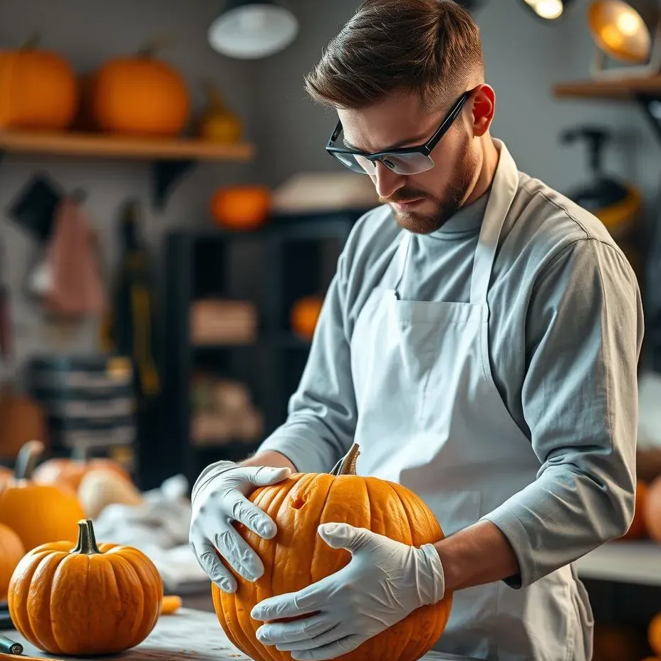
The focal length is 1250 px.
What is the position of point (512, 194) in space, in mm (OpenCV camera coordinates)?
(259, -193, 1772)

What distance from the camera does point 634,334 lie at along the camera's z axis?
5.43 ft

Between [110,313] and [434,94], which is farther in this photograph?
[110,313]

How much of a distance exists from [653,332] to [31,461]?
81.4 inches

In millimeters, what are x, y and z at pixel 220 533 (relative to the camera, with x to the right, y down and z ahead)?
(-135, 248, 1527)

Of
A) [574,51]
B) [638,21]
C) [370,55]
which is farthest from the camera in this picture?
[574,51]

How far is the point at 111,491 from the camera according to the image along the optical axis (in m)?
2.65

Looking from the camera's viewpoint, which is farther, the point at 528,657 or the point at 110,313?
the point at 110,313

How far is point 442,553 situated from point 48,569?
0.53 metres

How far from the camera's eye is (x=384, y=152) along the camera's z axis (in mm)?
1630

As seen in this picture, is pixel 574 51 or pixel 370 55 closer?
pixel 370 55

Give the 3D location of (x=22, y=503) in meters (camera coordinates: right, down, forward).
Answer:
(-0.54, 0.30, 2.17)

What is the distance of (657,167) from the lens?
13.6ft

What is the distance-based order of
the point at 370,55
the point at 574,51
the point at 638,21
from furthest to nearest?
the point at 574,51, the point at 638,21, the point at 370,55

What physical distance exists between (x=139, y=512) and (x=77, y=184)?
2.91 m

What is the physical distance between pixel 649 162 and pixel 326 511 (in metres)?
3.00

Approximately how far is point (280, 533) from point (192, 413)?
12.2 feet

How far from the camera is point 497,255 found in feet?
5.72

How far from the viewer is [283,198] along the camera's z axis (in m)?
5.09

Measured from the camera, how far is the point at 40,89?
4.58 meters

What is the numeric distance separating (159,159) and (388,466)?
368cm

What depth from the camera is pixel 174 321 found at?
5227 mm

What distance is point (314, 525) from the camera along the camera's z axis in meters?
1.48
